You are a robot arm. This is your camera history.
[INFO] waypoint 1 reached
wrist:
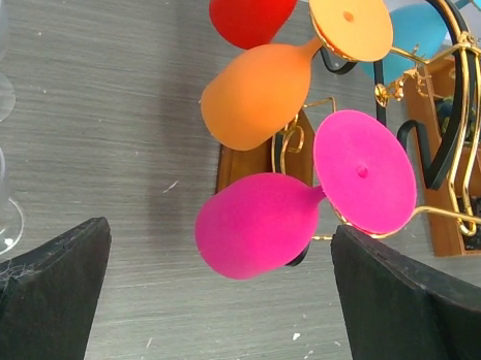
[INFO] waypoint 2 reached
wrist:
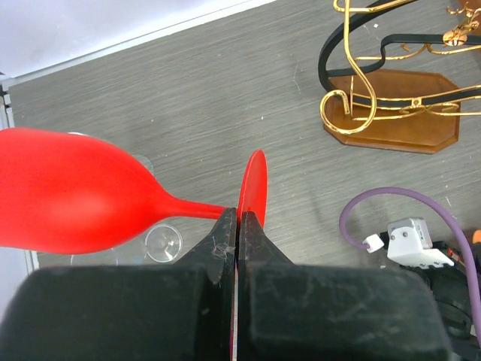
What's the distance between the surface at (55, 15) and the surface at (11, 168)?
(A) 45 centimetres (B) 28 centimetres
(A)
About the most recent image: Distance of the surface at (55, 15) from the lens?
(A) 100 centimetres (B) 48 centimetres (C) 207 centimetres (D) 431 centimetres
(B)
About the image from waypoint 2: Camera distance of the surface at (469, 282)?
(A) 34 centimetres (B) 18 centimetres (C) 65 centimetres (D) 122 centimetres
(A)
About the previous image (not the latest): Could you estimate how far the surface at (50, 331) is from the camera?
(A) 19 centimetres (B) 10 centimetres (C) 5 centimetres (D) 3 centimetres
(B)
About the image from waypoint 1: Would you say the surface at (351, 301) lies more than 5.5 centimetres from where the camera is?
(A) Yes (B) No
(A)
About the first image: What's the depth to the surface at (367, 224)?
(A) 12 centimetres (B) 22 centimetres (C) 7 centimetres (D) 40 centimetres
(B)
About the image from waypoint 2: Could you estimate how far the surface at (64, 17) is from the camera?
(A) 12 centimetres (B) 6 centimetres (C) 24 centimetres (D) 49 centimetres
(D)
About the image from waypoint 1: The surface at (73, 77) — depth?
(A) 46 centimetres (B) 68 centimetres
(A)
